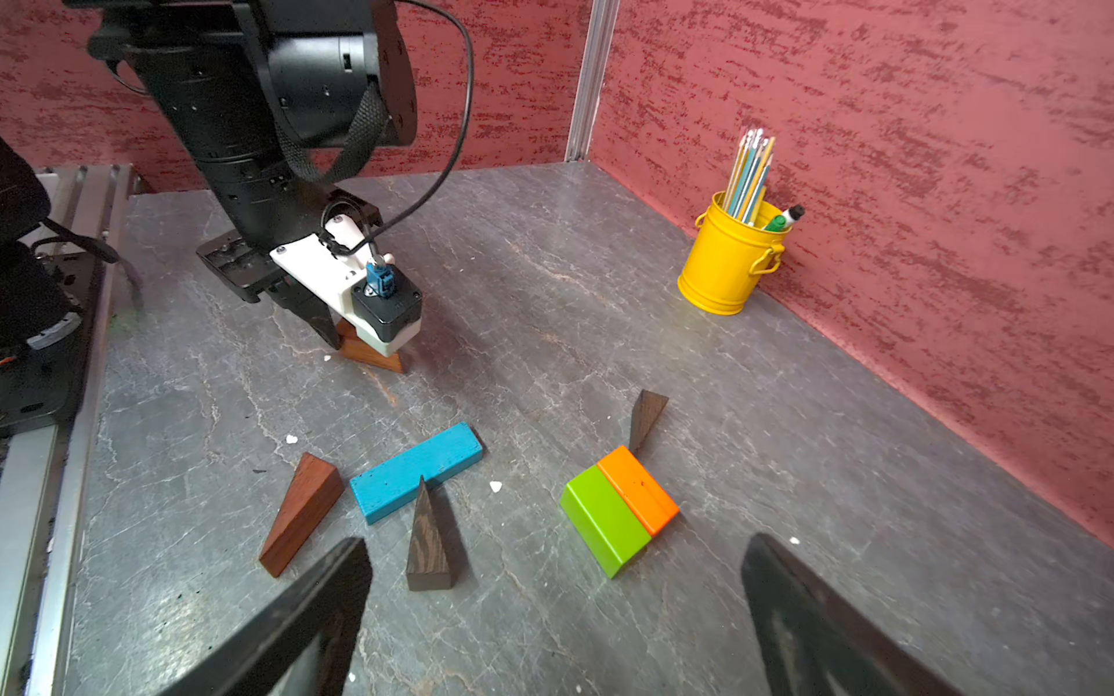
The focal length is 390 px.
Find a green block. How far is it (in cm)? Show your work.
Position in the image: (612, 532)
Endpoints: (582, 536), (625, 504)
Size in the image = sqrt((625 - 582)**2 + (536 - 504)**2) = 54 px
Real size ~ 3.7 cm
Depth = focal length * real size / size in the image = 390 * 3.7 / 54 = 26.7 cm
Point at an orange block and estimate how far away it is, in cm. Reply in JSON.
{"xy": [647, 499], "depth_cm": 28.2}
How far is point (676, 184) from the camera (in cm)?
68.6
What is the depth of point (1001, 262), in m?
0.389
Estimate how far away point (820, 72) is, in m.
0.473
